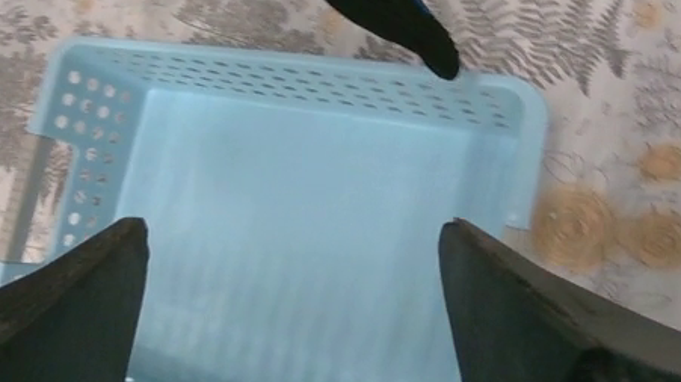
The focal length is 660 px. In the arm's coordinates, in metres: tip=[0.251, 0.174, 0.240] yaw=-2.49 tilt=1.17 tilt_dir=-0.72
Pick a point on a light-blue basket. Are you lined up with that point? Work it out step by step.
Light-blue basket: pixel (296, 163)
Where the gripper would land if lowered straight down: (480, 282)
Gap right in the image ~ -0.108 m
Gap up in the image ~ 0.076 m
Image right, in the arm's axes = (cos(yaw), sin(yaw)) = (cos(-2.49), sin(-2.49)) = (-0.795, -0.606)
Image up, in the arm's axes = (-sin(yaw), cos(yaw)) = (0.606, -0.795)
Move = gap right * image right + gap up * image up = -0.108 * (-0.795, -0.606) + 0.076 * (0.606, -0.795) = (0.132, 0.005) m
Goal = tip + move = (0.251, 0.174) + (0.132, 0.005) = (0.383, 0.179) m
Length of the move = sqrt(0.132**2 + 0.005**2) = 0.132 m
Lined up (within 0.02 m)? 0.132 >= 0.02, so no
